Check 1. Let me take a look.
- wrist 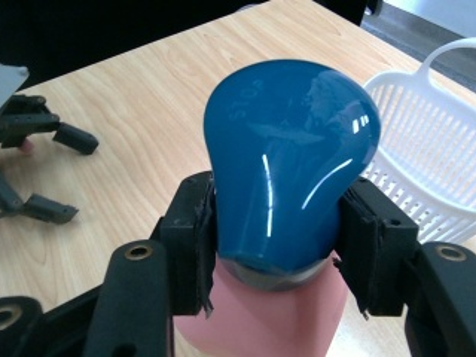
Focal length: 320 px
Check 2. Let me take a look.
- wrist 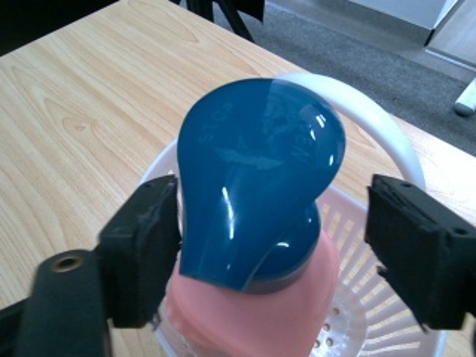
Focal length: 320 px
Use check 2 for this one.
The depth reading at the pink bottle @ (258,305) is one hundred sixteen millimetres.
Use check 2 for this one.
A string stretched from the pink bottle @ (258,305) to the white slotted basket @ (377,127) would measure seventy-four millimetres.
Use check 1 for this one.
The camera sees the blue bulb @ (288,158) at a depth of seventy-three millimetres.
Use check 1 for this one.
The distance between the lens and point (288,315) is ninety-one millimetres.
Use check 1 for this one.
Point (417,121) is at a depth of two hundred eighty-three millimetres.
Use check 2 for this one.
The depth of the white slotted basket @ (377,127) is one hundred four millimetres.
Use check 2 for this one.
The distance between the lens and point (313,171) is seventy-three millimetres.
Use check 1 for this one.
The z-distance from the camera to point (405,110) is two hundred eighty-seven millimetres.
